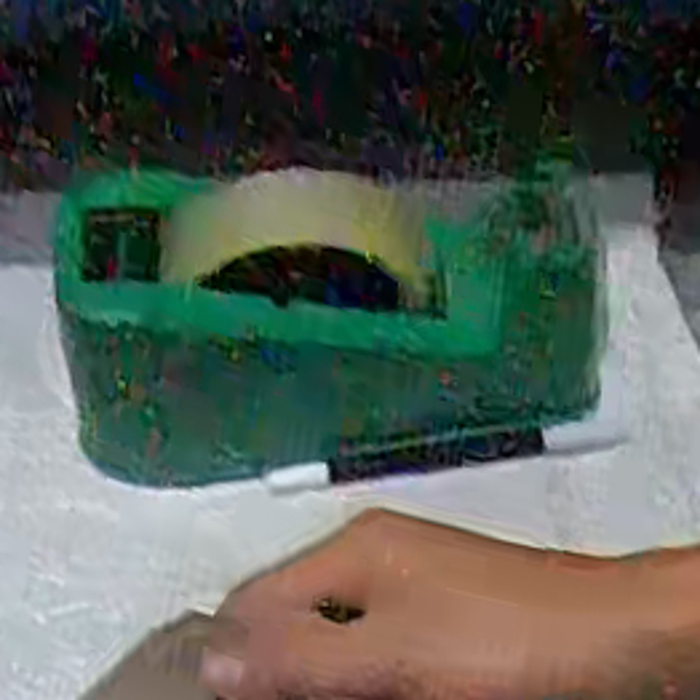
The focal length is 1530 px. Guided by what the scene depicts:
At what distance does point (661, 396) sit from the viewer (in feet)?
1.870

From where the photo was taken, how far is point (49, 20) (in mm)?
538

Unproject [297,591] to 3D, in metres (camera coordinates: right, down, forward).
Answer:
(-0.015, 0.071, 0.446)

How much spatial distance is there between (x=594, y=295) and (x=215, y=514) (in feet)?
0.533

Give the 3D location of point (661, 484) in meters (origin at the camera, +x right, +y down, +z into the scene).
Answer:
(0.118, 0.051, 0.578)

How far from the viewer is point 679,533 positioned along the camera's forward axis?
58.5 centimetres

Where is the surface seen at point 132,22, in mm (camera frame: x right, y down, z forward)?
(-73, -109, 527)

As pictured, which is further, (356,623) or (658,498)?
(658,498)

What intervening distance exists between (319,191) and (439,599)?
0.152 meters

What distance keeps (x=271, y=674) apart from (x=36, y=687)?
138mm

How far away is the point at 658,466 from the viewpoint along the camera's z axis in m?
0.575

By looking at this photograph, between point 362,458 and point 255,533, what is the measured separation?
5.0 centimetres

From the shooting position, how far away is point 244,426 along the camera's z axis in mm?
561

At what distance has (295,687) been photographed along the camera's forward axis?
17.29 inches

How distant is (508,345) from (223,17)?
0.151 metres

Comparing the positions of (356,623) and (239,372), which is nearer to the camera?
(356,623)

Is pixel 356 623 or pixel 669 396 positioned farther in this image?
pixel 669 396

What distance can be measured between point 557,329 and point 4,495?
21.6cm

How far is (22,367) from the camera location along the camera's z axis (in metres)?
0.598

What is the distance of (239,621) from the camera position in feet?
1.459

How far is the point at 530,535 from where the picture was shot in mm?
586
